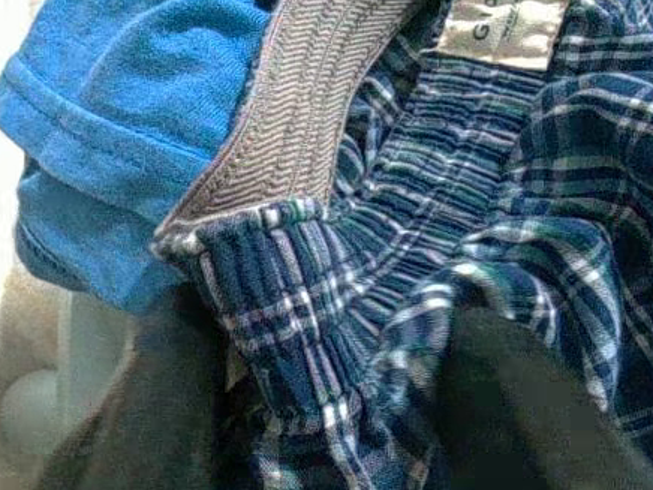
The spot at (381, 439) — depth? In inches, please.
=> approximately 3.3 inches
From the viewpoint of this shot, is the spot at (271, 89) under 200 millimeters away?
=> yep
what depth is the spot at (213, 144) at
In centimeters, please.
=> approximately 11.4 centimeters
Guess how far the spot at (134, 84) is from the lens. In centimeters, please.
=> approximately 11.8 centimeters
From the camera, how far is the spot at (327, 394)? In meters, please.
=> approximately 0.079 meters
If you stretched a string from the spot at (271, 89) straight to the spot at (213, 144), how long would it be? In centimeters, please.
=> approximately 1.5 centimeters
